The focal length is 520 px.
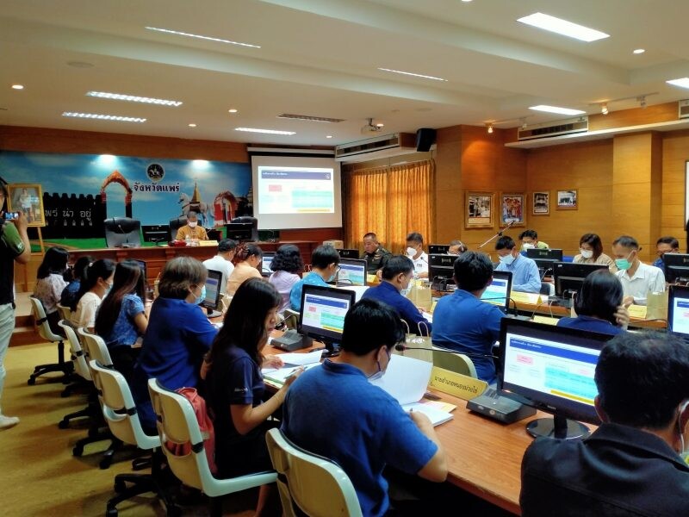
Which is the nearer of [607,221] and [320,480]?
[320,480]

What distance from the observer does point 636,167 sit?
27.1 ft

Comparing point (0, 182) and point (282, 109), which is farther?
point (282, 109)

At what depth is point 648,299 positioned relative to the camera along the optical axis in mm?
3906

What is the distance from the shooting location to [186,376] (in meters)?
2.71

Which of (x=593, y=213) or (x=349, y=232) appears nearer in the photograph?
(x=593, y=213)

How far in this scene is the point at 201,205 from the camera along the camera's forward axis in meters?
10.9

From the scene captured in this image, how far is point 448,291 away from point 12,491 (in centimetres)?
390

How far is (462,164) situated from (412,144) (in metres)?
1.21

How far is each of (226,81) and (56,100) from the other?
8.62ft

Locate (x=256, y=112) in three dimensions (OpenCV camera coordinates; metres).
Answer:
(-1.34, -2.22, 7.93)

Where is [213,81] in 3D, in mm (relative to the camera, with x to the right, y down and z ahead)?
(-1508, -2032, 6000)

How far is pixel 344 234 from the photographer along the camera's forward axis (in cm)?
1277

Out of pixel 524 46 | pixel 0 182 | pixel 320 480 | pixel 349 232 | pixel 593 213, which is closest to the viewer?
pixel 320 480

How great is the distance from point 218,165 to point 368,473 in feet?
33.6

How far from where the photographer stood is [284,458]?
149cm

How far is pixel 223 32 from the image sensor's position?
14.5 ft

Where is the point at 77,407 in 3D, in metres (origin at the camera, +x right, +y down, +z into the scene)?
(-2.22, 1.24, 4.34)

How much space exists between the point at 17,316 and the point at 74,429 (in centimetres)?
386

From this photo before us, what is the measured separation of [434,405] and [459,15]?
372cm

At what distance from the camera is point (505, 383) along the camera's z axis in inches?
79.0

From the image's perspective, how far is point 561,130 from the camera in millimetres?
8875

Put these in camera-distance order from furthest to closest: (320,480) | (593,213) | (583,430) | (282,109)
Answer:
(593,213) → (282,109) → (583,430) → (320,480)
